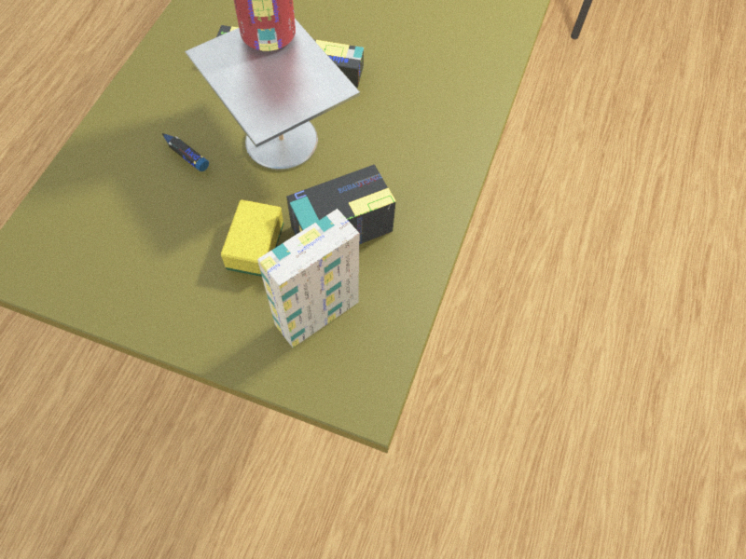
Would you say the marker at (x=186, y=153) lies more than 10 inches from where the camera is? yes
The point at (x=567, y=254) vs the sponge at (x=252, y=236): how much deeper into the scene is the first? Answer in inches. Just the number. 43
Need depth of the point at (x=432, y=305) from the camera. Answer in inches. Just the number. 33
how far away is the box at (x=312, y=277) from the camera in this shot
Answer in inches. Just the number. 27
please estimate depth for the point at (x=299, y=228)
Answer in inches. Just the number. 32
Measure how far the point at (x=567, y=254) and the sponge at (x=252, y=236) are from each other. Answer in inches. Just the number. 52
